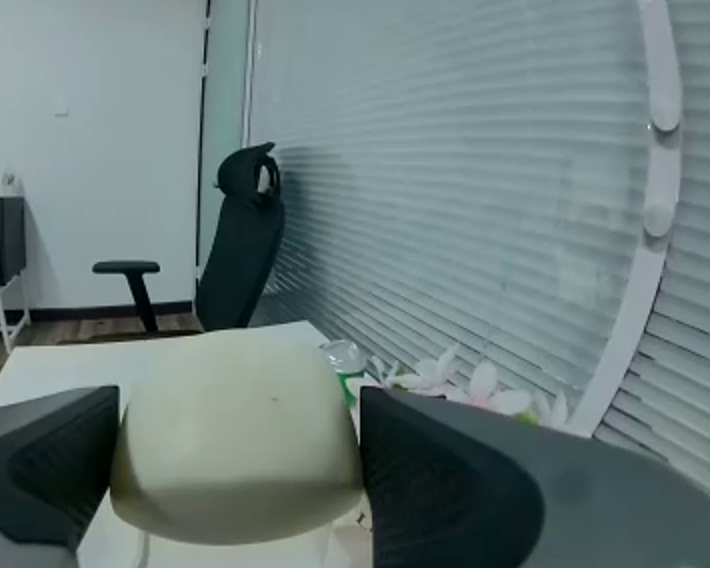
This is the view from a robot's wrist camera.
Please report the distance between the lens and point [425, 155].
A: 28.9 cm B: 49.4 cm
B
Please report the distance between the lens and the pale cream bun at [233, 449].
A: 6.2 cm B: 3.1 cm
A
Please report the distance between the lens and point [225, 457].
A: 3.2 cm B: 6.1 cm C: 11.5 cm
B
